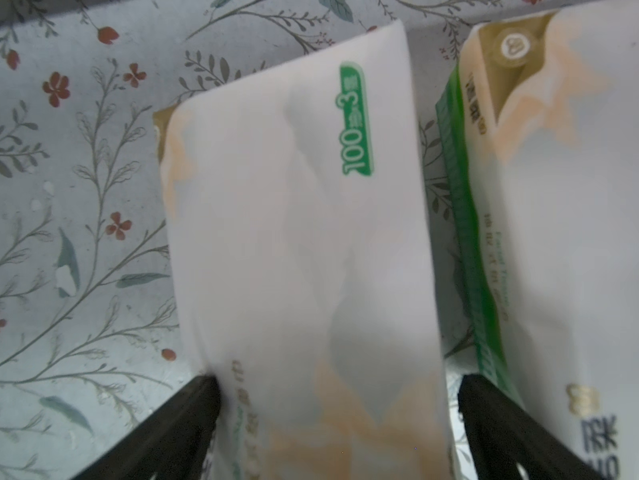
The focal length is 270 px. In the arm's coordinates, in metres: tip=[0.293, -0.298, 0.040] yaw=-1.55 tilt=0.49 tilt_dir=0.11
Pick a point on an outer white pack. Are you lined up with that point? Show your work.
Outer white pack: at (592, 109)
Where the gripper would land: (345, 389)
Offset right in the image ≈ 0.067 m
Offset up in the image ≈ 0.082 m
Image right, in the arm's axes = (cos(yaw), sin(yaw)) = (cos(-1.55), sin(-1.55)) = (0.021, -1.000)
Image up, in the arm's axes = (-sin(yaw), cos(yaw)) = (1.000, 0.021)
Move = offset right * image right + offset up * image up = 0.067 * (0.021, -1.000) + 0.082 * (1.000, 0.021) = (0.083, -0.065) m
Target = tip + move = (0.293, -0.298) + (0.083, -0.065) = (0.376, -0.363) m
Distance to move = sqrt(0.083^2 + (-0.065)^2) = 0.105 m
Lined up (within 0.02 m)? 0.105 >= 0.02, so no
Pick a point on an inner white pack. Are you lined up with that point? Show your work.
Inner white pack: at (291, 164)
Where the gripper would land: (345, 389)
Offset right in the image ≈ -0.015 m
Offset up in the image ≈ 0.069 m
Image right, in the arm's axes = (cos(yaw), sin(yaw)) = (cos(-1.55), sin(-1.55)) = (0.021, -1.000)
Image up, in the arm's axes = (-sin(yaw), cos(yaw)) = (1.000, 0.021)
Move = offset right * image right + offset up * image up = -0.015 * (0.021, -1.000) + 0.069 * (1.000, 0.021) = (0.069, 0.016) m
Target = tip + move = (0.293, -0.298) + (0.069, 0.016) = (0.362, -0.282) m
Distance to move = sqrt(0.069^2 + 0.016^2) = 0.071 m
Lined up (within 0.02 m)? 0.071 >= 0.02, so no
